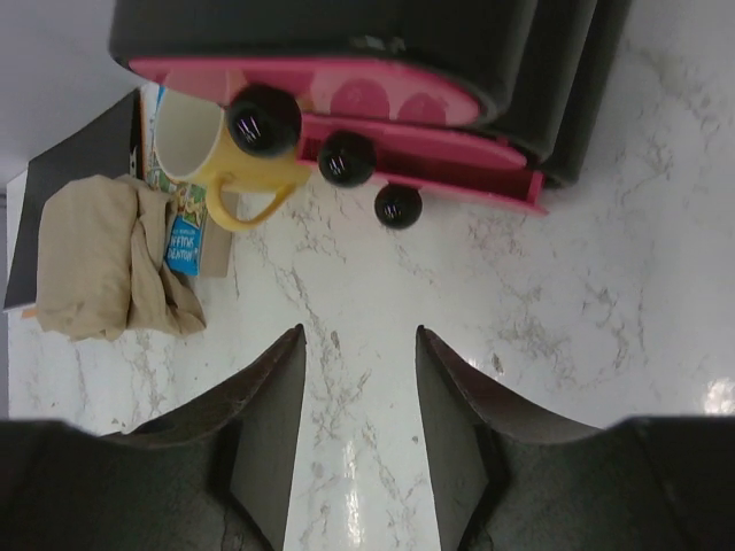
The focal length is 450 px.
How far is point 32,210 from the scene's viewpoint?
2.161ft

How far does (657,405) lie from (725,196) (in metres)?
0.110

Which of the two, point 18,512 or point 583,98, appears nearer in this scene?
point 18,512

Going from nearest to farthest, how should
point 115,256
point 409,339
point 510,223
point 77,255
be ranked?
point 510,223
point 409,339
point 115,256
point 77,255

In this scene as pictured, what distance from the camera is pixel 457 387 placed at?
94mm

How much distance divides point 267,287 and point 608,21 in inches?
12.04

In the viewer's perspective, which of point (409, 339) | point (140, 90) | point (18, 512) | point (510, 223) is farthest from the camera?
point (140, 90)

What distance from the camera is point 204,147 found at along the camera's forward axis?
0.319m

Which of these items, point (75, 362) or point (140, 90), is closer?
point (140, 90)

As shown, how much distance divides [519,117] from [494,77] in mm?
44

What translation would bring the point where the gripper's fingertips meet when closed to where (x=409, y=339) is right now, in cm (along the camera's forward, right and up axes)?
(16.7, 3.3, -2.3)

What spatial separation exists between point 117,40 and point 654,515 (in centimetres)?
24.3

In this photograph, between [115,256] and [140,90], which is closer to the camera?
[115,256]

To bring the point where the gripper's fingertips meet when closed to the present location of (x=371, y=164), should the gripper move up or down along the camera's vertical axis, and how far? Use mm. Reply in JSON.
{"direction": "up", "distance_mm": 78}

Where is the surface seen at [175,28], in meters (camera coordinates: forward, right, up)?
(0.170, -0.073, 0.095)

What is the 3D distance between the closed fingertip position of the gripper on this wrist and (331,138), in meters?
0.121

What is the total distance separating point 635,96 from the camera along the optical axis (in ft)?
0.796

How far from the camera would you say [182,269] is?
42.1 cm

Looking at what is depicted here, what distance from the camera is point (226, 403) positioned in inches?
3.42

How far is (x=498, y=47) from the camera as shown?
0.128m

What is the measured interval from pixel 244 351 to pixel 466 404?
35.6 cm

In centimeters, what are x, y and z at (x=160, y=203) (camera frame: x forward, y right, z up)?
(42.6, -19.6, 7.0)

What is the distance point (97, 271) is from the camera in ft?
1.464

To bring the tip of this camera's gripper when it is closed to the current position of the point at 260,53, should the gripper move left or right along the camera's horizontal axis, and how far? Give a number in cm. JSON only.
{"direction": "left", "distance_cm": 3.3}

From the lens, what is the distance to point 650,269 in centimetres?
23.6

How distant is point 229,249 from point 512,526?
402 millimetres

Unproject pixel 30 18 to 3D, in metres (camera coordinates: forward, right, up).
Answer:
(0.414, -0.311, 0.239)
